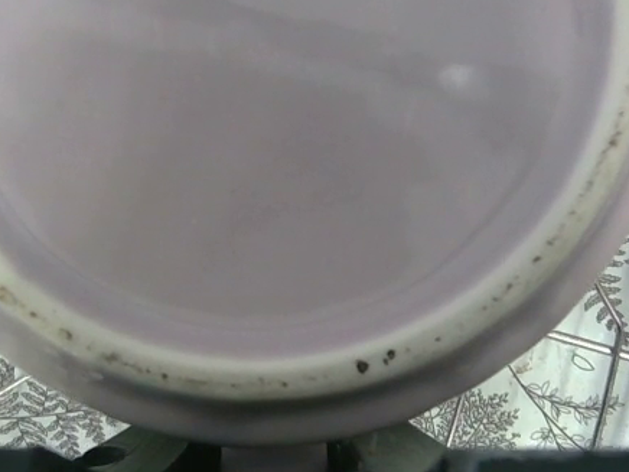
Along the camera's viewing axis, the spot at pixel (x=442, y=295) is 2.6 inches out.
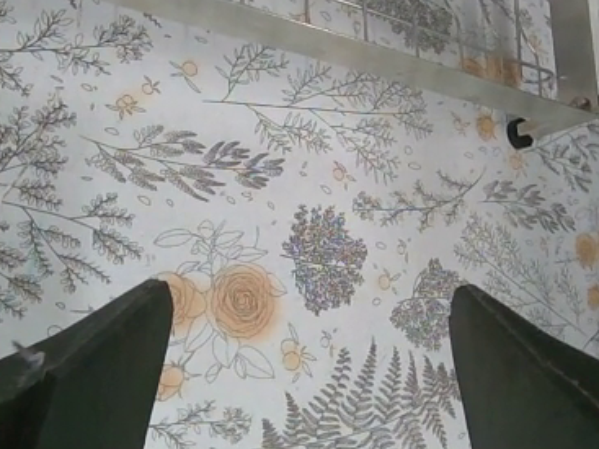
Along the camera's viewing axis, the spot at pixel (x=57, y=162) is 11.6 inches out.
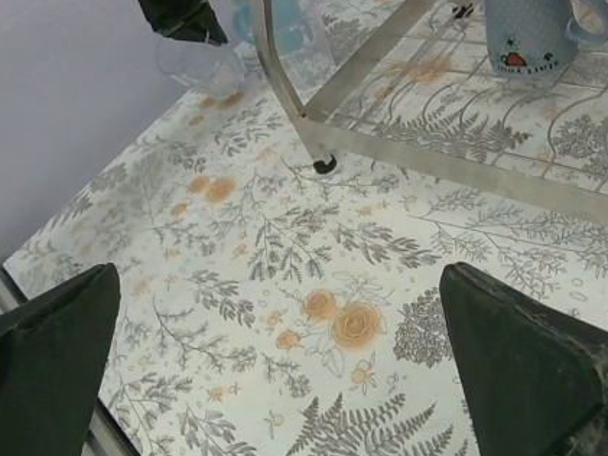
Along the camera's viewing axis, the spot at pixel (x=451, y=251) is 17.5 inches out.
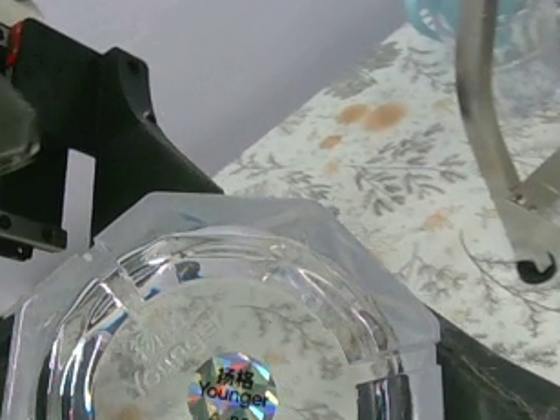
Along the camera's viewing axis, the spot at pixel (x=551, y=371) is 15.8 inches out.
